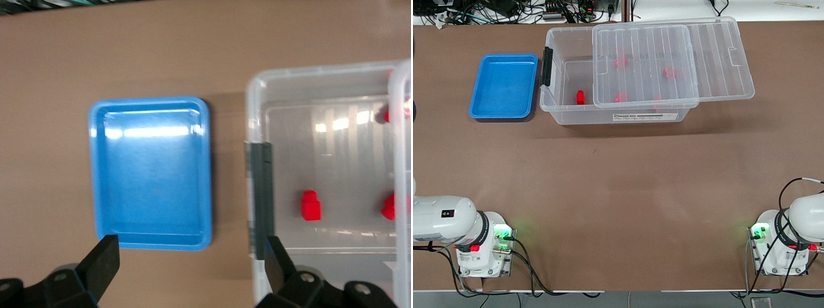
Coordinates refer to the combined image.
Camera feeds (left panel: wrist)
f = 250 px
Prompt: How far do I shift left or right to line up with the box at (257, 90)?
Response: right: 8.3 centimetres

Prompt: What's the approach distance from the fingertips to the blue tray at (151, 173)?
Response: 40.5 centimetres

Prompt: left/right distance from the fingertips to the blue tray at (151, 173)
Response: left: 11.9 centimetres

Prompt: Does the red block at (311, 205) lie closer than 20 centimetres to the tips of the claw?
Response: no

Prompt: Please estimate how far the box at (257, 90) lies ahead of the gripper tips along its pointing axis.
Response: 21.3 centimetres

